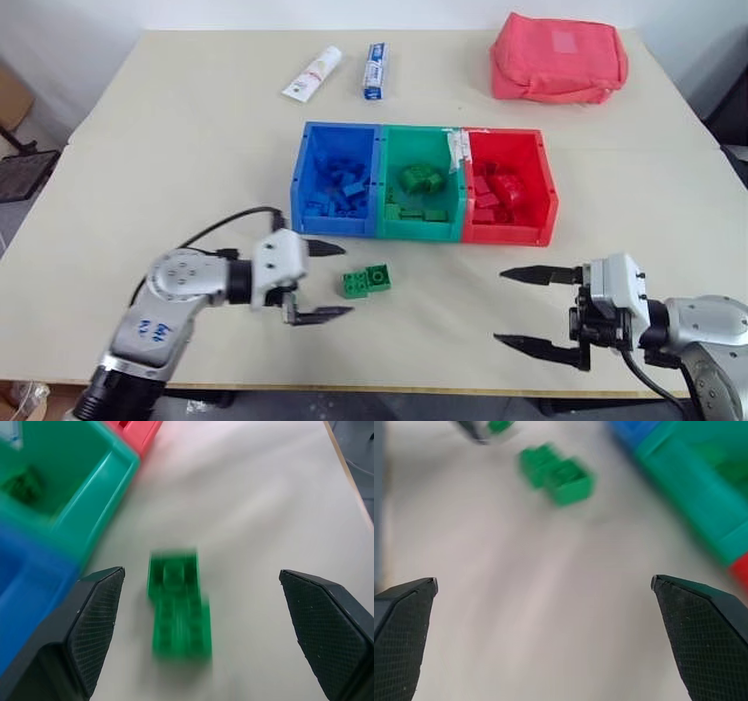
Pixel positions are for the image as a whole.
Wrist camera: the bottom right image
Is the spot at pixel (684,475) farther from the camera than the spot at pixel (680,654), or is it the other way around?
Comparing the spot at pixel (680,654) and the spot at pixel (684,475), the more distant object is the spot at pixel (684,475).

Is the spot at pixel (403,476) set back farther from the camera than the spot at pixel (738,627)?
yes

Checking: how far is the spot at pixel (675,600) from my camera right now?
The spot at pixel (675,600) appears at a camera distance of 9.4 cm.

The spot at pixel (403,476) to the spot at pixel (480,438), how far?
The spot at pixel (403,476) and the spot at pixel (480,438) sit about 9.9 cm from each other.

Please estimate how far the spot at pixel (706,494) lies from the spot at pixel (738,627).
The vector from the spot at pixel (706,494) to the spot at pixel (738,627) has a length of 15.5 cm.

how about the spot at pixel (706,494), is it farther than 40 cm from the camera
no

